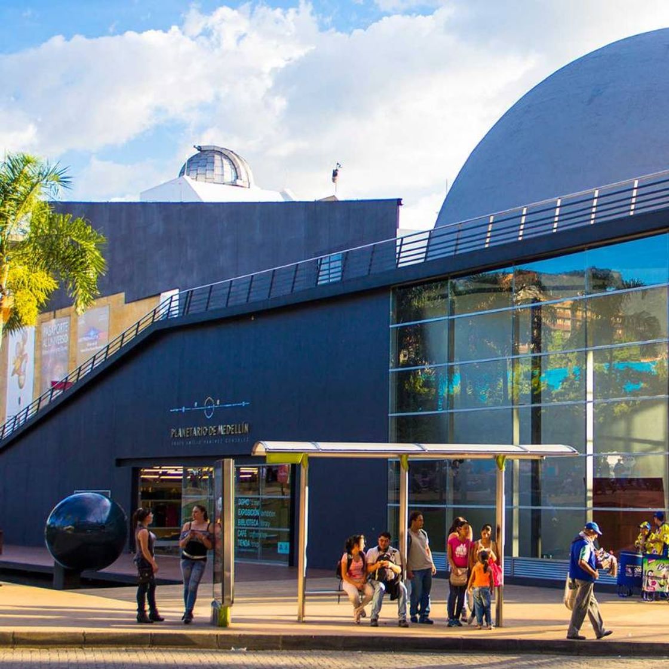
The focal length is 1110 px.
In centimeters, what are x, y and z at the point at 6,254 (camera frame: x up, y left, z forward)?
(170, 700, 2366)

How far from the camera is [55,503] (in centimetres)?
3916

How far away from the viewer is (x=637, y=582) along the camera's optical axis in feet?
67.8

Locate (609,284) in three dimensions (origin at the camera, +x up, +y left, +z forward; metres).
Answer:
(1.04, -5.75, 23.12)

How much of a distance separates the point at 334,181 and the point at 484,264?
33.5 meters

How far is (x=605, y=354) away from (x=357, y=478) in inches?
311

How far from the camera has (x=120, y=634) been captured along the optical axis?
1440 cm

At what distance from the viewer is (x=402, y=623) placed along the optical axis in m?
15.9

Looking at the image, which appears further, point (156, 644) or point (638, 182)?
point (638, 182)

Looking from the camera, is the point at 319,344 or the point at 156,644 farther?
the point at 319,344

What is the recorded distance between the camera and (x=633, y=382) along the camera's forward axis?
22.7m

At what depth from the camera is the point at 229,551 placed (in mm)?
15391

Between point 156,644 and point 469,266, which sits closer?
point 156,644

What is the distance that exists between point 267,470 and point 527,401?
959 centimetres

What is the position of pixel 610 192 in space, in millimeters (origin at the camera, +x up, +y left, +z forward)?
(3303, -6404, 25656)

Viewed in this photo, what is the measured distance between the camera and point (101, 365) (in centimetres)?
3738

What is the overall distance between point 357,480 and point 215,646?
1410cm

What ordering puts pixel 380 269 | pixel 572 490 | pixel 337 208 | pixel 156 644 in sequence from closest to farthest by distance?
pixel 156 644, pixel 572 490, pixel 380 269, pixel 337 208

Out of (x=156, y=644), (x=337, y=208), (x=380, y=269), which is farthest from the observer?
(x=337, y=208)

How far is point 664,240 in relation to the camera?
72.5 ft

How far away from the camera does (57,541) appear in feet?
73.8

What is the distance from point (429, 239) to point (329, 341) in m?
3.81

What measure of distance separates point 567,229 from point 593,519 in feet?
22.0
